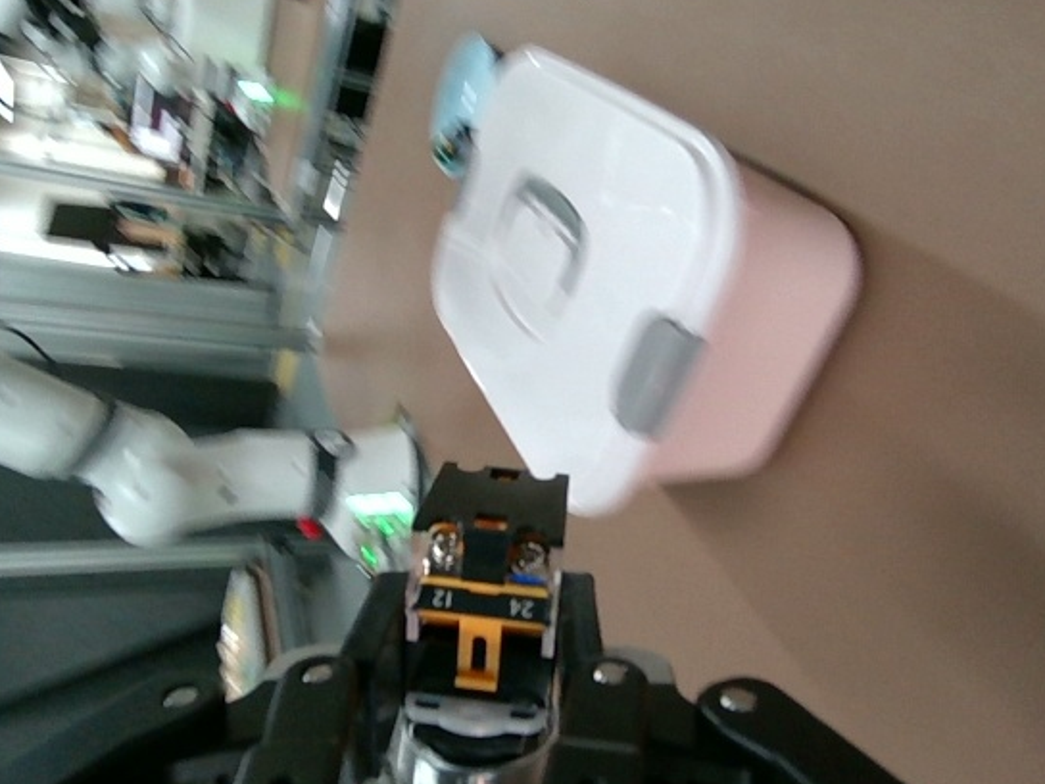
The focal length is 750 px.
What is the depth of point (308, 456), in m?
0.988
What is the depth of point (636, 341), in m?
0.404
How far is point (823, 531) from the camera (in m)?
0.464
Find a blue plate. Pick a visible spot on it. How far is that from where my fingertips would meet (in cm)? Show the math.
Where the fingertips would meet: pixel (487, 617), depth ≈ 16.4 cm
Blue plate: pixel (465, 83), depth ≈ 102.1 cm
Forward = object depth − fingertip depth = 102.1 − 16.4 = 85.7 cm
Right of the fingertips ≈ -8.7 cm
Down from the fingertips ≈ -42.2 cm
Total distance = √(forward² + right² + down²) = √(85.7² + (-8.7)² + (-42.2)²) = 95.9 cm
